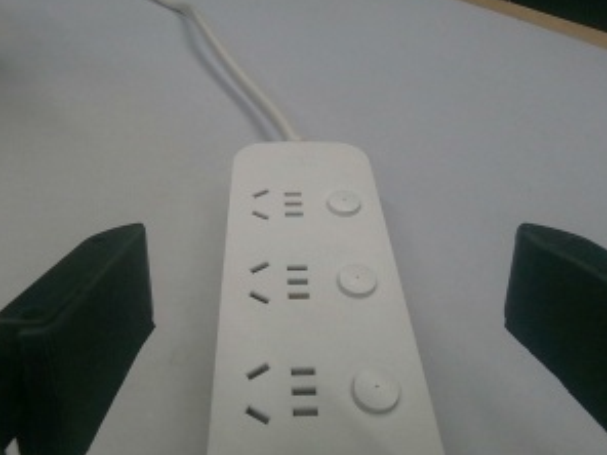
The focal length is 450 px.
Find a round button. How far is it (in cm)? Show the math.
Pixel: (374, 386)
Opposite edges: (353, 391), (400, 391)
Size in pixels = 400 − 353 = 47 px
Physical size ≈ 1.5 cm
Distance from the camera = focal length × physical size ÷ size in pixels = 450 × 1.5 ÷ 47 = 14.4 cm
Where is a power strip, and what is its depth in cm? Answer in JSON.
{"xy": [322, 396], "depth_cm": 13.7}
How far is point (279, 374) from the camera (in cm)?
14.2
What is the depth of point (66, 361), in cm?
6.3
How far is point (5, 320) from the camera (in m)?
0.061
